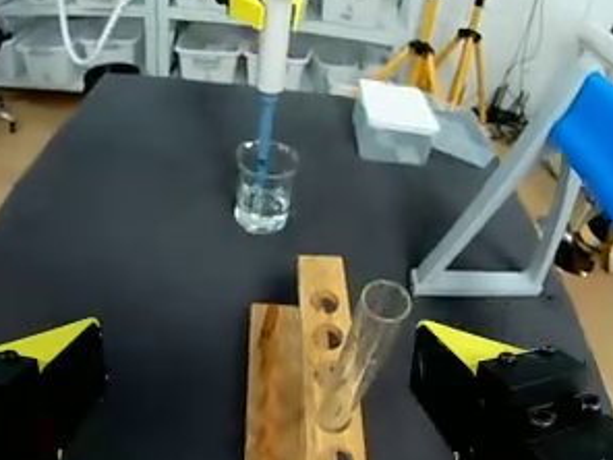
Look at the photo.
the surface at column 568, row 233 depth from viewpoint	174.9 centimetres
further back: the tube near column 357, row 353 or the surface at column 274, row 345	the surface at column 274, row 345
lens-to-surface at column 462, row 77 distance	188.5 centimetres
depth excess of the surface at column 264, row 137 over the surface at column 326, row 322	11.5 centimetres
